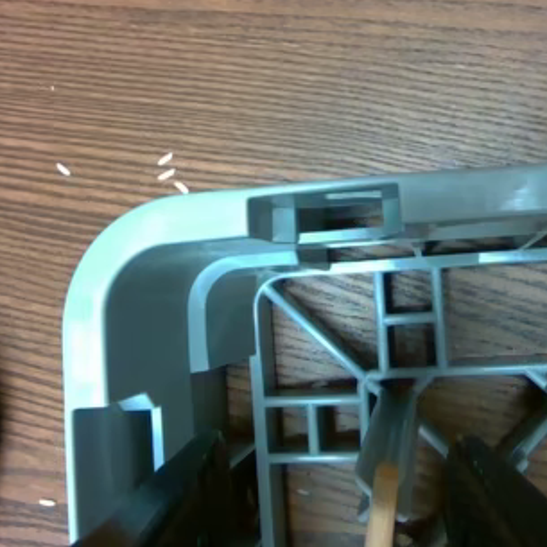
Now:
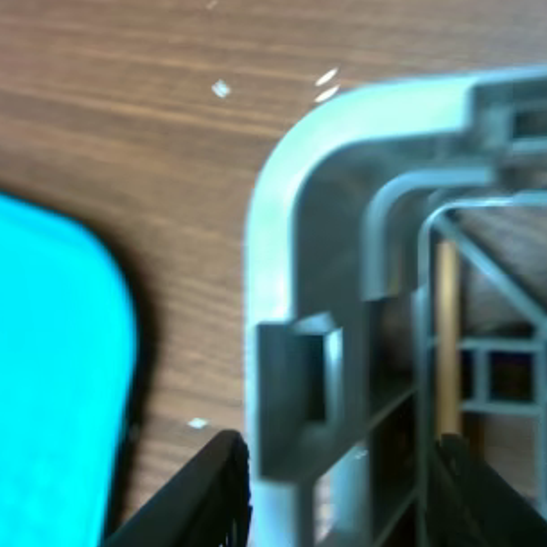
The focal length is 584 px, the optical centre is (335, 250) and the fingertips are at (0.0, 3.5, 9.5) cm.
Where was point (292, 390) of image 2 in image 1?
[119, 463]
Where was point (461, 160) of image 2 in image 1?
[267, 247]
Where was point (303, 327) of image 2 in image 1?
[128, 404]
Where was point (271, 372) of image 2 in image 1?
[95, 450]
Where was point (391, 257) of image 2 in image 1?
[216, 331]
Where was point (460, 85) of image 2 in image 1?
[241, 197]
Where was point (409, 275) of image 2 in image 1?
[242, 343]
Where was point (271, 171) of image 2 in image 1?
[82, 273]
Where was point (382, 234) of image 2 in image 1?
[205, 312]
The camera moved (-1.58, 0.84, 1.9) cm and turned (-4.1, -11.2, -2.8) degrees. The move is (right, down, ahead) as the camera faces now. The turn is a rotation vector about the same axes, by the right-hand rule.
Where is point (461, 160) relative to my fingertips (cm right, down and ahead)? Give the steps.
In image 1: (267, 247)
Lens distortion: small
Without the rotation = (267, 247) rotated by (4.1, 11.2, 2.8) degrees = (383, 205)
Shift in x = 383 - 461 = -78 px
Pixels from centre = 383 - 335 = 48 px
Depth = (focal length × move right - pixels from centre × move ahead) / shift = (584 × (-1.58) - 48 × 1.9) / (-78) = (-922.72 - 91.2) / (-78) = -1013.92 / (-78) = 13.0 cm
Right of the camera = (x - centre x) × depth / focal length = (461 - 335) × 13.0 / 584 = 2.8 cm
Down from the camera = (y - centre y) × depth / focal length = (160 - 250) × 13.0 / 584 = -2.0 cm
From the fingertips = (right, down, depth) - fingertips = (2.8, -2.0, 13.0) - (0.0, 3.5, 9.5) = (2.8, -5.5, 3.5) cm
Between the fingers? no
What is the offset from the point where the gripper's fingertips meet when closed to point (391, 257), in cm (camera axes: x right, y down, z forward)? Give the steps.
In image 1: (216, 331)
Lens distortion: small
Without the rotation = (216, 331) rotated by (4.1, 11.2, 2.8) degrees = (330, 284)
Shift in x = 330 - 391 = -61 px
Pixels from centre = 330 - 335 = -5 px
Depth = (focal length × move right - pixels from centre × move ahead) / shift = (584 × (-1.58) - (-5) × 1.9) / (-61) = (-922.72 - (-9.5)) / (-61) = -913.22 / (-61) = 15.0 cm
Right of the camera = (x - centre x) × depth / focal length = (391 - 335) × 15.0 / 584 = 1.4 cm
Down from the camera = (y - centre y) × depth / focal length = (257 - 250) × 15.0 / 584 = 0.2 cm
From the fingertips = (right, down, depth) - fingertips = (1.4, 0.2, 15.0) - (0.0, 3.5, 9.5) = (1.4, -3.3, 5.5) cm
Between the fingers? no
